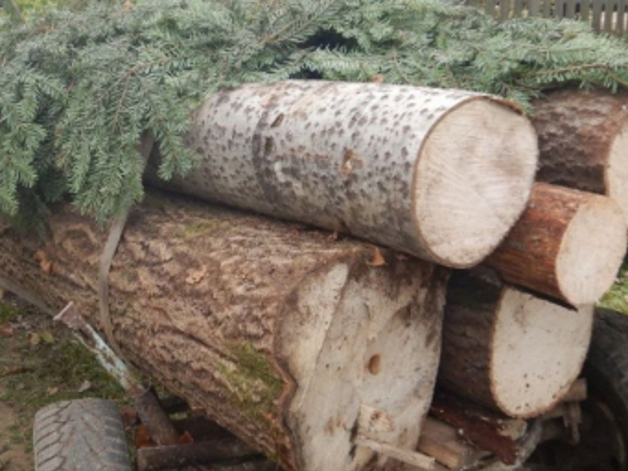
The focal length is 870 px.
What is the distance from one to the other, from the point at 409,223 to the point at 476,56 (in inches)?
34.9

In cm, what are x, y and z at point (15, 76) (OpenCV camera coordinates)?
(-107, -57, 311)

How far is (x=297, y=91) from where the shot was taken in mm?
2602

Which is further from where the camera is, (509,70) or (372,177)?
(509,70)

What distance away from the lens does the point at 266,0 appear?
341cm

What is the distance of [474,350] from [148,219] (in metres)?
1.17

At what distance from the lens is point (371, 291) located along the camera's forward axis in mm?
2260

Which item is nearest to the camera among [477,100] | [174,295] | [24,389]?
[477,100]

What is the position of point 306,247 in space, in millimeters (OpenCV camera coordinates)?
(-20, 32, 2342)

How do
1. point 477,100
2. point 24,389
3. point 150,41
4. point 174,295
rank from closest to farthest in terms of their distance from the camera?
1. point 477,100
2. point 174,295
3. point 150,41
4. point 24,389

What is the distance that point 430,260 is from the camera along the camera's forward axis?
2.16 m

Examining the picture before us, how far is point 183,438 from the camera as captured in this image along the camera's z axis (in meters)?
2.88

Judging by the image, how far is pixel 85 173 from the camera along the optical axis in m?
2.78

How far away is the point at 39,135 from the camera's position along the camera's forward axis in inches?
115

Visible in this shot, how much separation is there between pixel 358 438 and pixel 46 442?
3.15 feet

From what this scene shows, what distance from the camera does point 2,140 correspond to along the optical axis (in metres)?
2.97

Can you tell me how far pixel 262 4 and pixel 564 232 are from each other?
5.50 ft

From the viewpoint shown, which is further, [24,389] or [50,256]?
[24,389]

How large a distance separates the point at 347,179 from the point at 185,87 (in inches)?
34.1

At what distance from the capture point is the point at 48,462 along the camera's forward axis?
8.24ft

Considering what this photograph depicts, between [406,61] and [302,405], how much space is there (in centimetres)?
119

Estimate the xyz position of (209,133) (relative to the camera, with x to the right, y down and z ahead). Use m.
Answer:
(-0.33, -0.32, 2.77)

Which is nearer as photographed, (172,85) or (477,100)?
(477,100)
